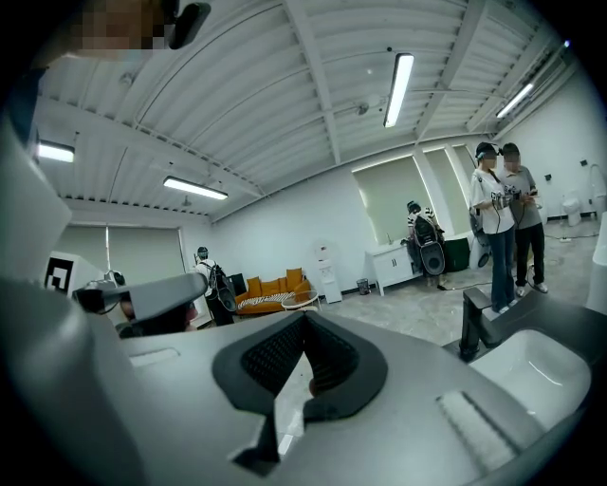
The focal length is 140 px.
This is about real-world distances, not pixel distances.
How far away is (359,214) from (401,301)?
176.1 cm

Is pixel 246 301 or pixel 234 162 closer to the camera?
pixel 234 162

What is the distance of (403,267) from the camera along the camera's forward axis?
2.090 m

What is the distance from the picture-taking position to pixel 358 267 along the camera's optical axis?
2.725 meters

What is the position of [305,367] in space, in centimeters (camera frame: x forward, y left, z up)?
(113.5, -0.2, -127.9)

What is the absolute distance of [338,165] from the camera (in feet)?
8.834

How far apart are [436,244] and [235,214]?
4234 millimetres

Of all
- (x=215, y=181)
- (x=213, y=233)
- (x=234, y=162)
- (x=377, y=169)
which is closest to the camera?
(x=234, y=162)

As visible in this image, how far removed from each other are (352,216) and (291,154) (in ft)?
5.459

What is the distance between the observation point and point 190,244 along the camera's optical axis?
295.1cm

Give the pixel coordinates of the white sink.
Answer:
[531, 365]

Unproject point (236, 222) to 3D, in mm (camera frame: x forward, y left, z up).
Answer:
(3528, 1818, 441)

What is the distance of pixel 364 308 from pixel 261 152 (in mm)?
2929

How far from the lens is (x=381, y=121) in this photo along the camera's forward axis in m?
1.821

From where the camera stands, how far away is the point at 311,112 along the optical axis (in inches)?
59.26

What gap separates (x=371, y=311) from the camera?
1822mm

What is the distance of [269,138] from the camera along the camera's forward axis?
5.814 feet

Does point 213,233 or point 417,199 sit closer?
point 417,199
